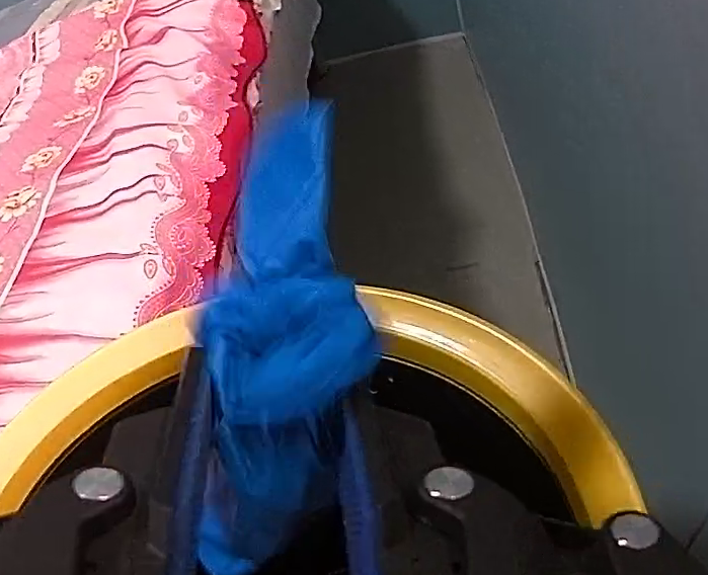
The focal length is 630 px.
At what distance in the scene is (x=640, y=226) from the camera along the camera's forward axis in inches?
17.36

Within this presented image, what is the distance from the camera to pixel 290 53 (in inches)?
31.89

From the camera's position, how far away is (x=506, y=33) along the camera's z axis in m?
0.908

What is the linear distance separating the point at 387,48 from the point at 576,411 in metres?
1.608

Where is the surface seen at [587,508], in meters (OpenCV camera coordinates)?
(0.076, 0.072, 0.183)

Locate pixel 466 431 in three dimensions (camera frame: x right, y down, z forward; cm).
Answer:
(4.7, 5.9, 24.8)

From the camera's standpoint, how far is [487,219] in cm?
107.9

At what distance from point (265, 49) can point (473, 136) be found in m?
0.657

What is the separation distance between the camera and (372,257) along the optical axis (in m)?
1.093

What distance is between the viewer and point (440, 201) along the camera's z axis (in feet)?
3.764

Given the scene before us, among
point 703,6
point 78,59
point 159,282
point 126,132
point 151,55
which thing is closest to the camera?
point 703,6

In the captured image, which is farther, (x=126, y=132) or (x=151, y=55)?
(x=151, y=55)

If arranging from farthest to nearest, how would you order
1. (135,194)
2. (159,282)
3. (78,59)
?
(78,59), (135,194), (159,282)

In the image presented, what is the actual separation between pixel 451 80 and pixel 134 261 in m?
1.188

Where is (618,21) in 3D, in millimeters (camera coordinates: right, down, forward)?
(190, -177, 378)

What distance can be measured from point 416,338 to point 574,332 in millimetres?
598

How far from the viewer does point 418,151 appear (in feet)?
4.192

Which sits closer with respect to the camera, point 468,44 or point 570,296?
point 570,296

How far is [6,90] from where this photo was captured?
78.1 centimetres

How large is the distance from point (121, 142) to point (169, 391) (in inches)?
13.59

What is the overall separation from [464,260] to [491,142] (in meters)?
0.338

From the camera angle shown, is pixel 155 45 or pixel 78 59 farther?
pixel 78 59

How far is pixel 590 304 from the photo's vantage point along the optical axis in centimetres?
68.0
